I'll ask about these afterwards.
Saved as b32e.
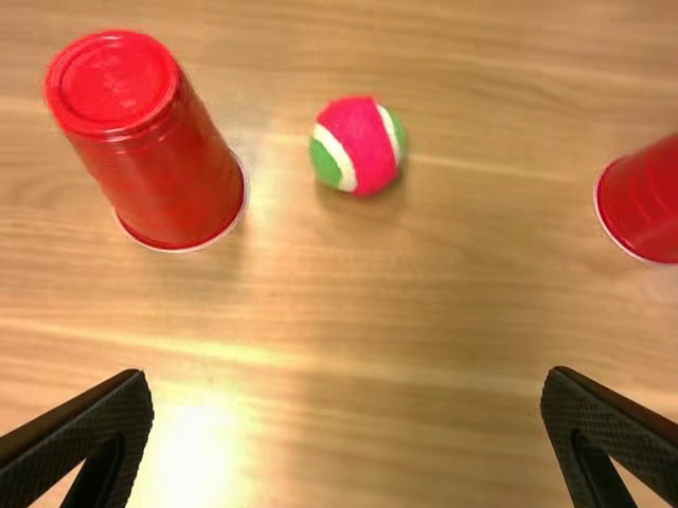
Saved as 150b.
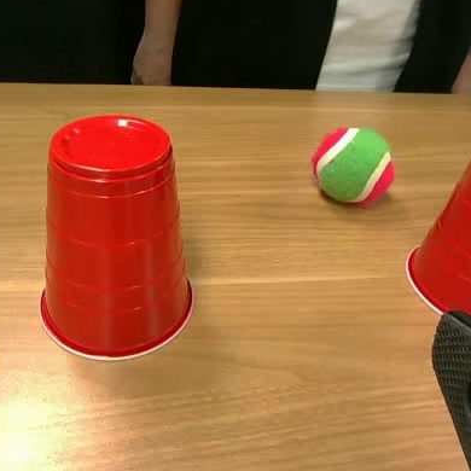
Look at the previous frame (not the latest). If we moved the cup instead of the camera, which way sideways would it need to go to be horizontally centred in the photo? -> Right
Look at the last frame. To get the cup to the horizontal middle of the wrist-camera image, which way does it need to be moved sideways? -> Right
